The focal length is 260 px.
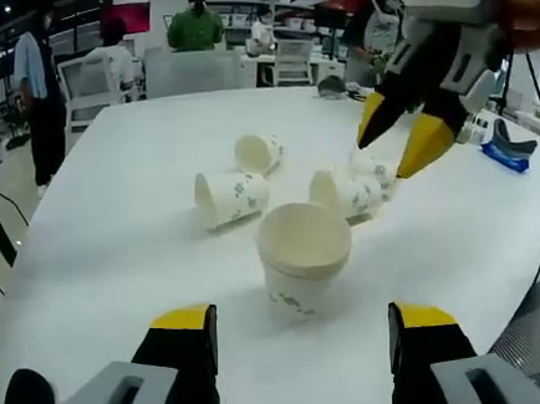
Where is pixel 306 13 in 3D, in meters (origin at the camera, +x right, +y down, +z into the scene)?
(0.668, -3.986, 4.504)

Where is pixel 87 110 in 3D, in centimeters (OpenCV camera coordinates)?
(-130.1, -60.2, 144.1)

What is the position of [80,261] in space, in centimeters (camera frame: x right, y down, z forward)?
(-25.5, 8.3, 27.9)

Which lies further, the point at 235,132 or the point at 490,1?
the point at 235,132

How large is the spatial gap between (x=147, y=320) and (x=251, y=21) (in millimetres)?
5290

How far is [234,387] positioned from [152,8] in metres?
5.062

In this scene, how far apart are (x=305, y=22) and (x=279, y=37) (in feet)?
2.377

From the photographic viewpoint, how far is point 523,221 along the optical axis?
0.335 m

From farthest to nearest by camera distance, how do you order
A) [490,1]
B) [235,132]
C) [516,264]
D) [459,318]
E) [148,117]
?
[148,117], [235,132], [516,264], [459,318], [490,1]

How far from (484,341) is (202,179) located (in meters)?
0.389

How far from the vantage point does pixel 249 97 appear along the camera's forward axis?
98.0 cm

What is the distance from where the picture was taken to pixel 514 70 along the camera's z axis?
2580 mm

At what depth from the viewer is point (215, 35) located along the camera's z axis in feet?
6.614

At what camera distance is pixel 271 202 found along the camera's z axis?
1.315 feet

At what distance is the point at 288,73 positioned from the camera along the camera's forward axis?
9.383 ft

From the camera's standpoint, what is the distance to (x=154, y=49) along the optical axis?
3580mm

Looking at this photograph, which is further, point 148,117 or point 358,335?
point 148,117

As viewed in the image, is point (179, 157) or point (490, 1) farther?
point (179, 157)

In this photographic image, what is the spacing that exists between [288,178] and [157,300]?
29.9 cm

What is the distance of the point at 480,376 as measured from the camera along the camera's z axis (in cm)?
4.1

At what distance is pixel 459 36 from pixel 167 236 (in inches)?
15.13

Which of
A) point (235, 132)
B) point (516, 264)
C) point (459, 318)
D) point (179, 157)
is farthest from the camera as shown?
point (235, 132)

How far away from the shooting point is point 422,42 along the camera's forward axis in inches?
6.30
